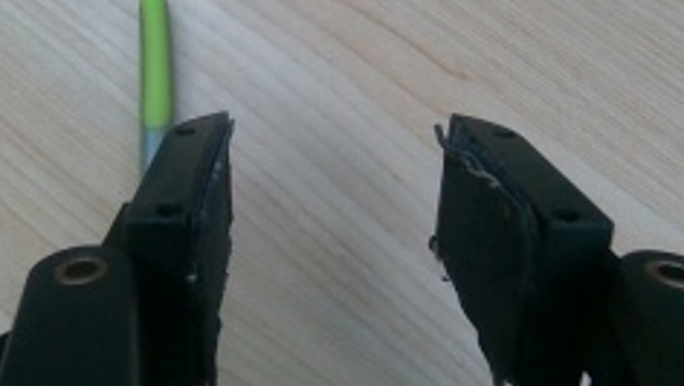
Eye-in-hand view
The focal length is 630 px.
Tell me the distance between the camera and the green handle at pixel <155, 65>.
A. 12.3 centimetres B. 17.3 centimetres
B

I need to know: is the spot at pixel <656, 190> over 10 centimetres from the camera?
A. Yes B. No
A

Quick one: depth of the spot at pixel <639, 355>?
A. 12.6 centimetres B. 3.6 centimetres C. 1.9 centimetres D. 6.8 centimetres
D

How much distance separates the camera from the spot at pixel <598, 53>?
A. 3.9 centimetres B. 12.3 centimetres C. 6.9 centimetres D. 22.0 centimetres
D

